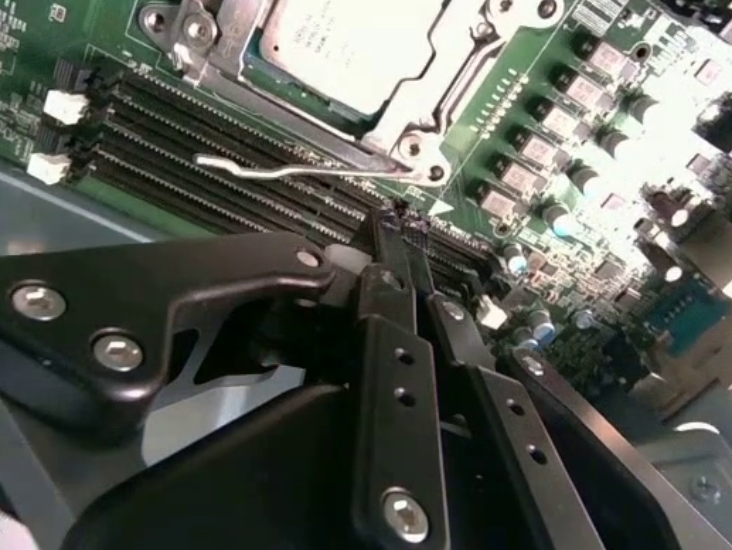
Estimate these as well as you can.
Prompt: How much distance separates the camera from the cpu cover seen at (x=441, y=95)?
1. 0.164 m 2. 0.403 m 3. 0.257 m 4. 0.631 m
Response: 1

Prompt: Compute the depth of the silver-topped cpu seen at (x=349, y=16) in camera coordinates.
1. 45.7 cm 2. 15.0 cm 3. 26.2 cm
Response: 2

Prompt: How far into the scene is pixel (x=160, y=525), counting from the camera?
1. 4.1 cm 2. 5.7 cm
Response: 2

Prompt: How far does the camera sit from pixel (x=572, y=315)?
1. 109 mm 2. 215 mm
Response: 2

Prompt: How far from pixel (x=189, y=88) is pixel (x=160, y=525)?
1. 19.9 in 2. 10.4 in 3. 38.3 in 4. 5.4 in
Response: 4

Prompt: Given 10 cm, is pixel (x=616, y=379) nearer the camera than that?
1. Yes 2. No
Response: 2

